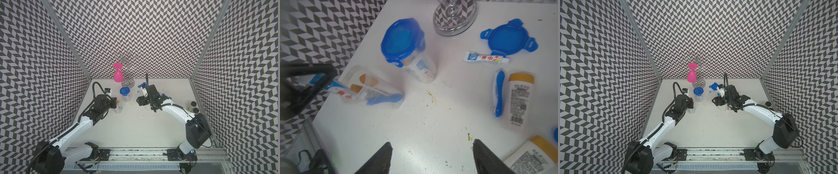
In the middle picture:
Does the TCP fall short of the blue toothbrush near column 385, row 99 after 200 mm along its heading? Yes or no?
Answer:
No
Distance between end-effector fingertips and the loose blue lid near column 509, row 39?
Answer:
319 mm.
Do you know how far the fingertips are from the toothpaste tube near column 340, row 91?
Answer:
The fingertips are 194 mm from the toothpaste tube near column 340, row 91.
What direction, left or right, puts the gripper in line with the blue toothbrush near column 385, row 99?
Answer:
Left!
